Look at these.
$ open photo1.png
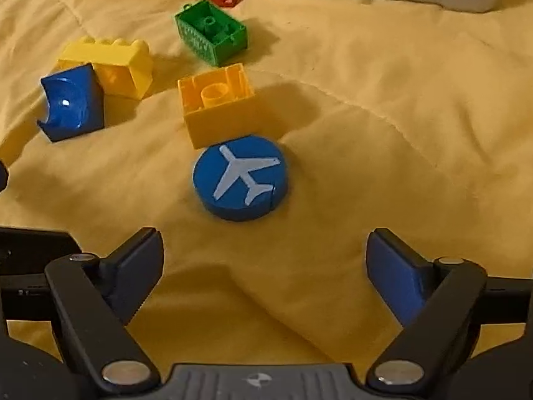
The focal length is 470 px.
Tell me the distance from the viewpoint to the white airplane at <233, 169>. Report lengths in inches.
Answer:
8
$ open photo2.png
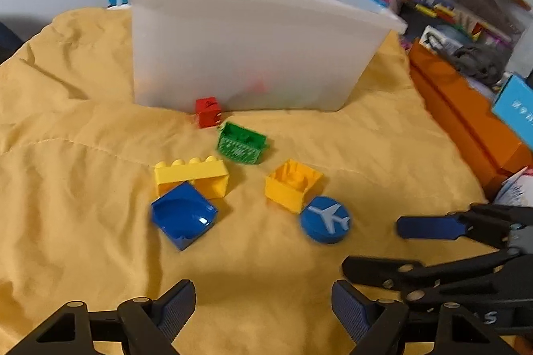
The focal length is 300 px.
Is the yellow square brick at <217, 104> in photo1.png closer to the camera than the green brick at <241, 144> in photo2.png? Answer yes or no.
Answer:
Yes
